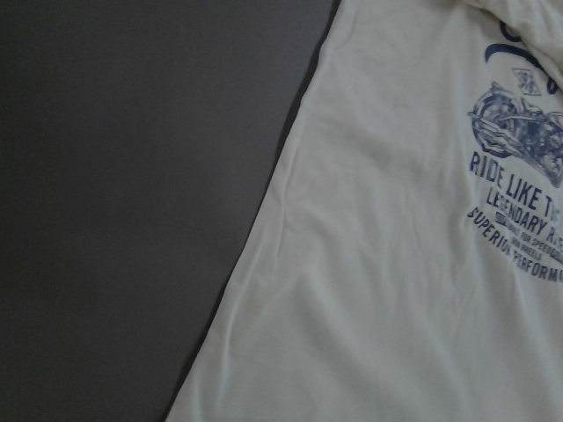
**Tell me how far into the scene the surface at <274, 134> sits, measured from the camera.
A. 19.6 inches B. 9.6 inches**
B

**closest to cam between the surface at <404, 83> and the surface at <5, 361>?
A. the surface at <5, 361> B. the surface at <404, 83>**
A

**closer one? the surface at <530, 372> / the surface at <213, 381>
A. the surface at <213, 381> B. the surface at <530, 372>**
A

